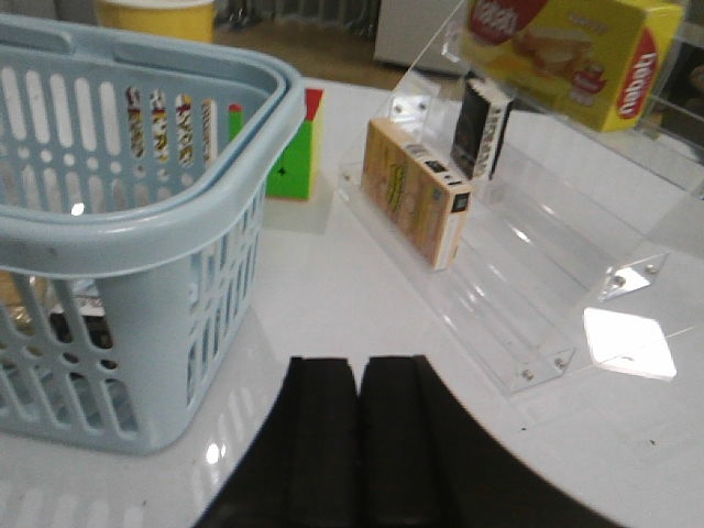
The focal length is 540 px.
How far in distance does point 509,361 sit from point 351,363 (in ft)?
0.409

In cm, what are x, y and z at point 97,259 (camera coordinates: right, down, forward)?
(-9.2, 0.3, 20.0)

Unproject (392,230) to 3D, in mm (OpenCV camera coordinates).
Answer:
(44, -21, 546)

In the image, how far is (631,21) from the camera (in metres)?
0.380

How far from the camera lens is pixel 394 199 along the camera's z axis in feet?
1.764

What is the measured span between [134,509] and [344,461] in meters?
0.280

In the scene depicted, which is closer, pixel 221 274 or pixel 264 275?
pixel 221 274

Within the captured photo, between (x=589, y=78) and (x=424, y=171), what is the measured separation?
0.146 m

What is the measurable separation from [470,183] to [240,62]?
0.235 meters

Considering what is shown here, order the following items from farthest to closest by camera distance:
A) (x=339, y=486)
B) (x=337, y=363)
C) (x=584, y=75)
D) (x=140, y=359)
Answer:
(x=584, y=75) → (x=140, y=359) → (x=337, y=363) → (x=339, y=486)

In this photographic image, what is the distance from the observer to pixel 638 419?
388mm

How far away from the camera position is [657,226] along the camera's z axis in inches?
13.63

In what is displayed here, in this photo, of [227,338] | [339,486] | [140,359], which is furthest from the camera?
[227,338]

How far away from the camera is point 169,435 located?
0.324m

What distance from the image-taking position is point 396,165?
522mm

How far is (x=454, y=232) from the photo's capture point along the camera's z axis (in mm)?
481

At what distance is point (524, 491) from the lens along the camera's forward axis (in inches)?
2.77

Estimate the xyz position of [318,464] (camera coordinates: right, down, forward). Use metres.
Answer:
(-0.004, 0.031, 0.079)

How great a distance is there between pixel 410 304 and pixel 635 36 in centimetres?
25.9

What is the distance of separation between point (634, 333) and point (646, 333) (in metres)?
0.011

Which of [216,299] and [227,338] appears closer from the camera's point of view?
[216,299]

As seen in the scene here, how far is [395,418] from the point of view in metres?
0.092

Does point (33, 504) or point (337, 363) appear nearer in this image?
point (337, 363)
